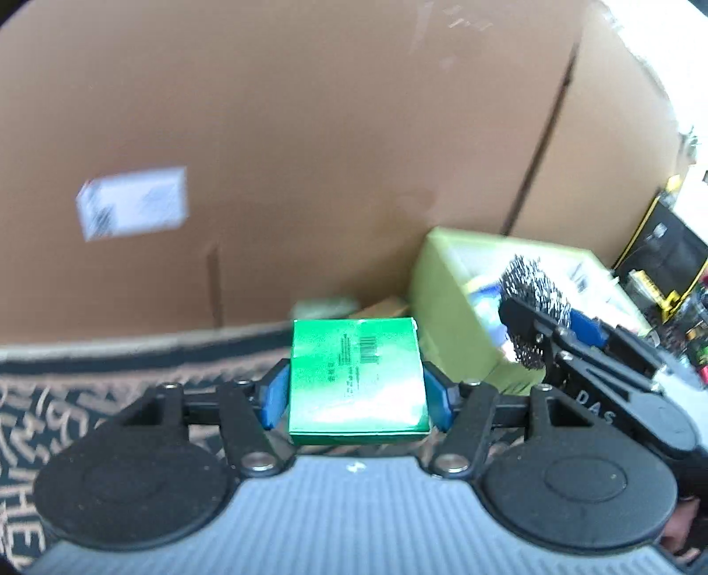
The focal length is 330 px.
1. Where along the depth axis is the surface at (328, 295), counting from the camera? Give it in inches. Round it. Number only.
14
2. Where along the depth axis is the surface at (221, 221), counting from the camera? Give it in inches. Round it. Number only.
10
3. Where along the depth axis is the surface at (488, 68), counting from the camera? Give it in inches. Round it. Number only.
10
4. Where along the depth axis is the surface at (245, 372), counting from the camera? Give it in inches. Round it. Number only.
12
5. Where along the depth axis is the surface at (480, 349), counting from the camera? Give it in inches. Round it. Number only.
12
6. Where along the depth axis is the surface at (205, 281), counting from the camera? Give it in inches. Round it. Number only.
11
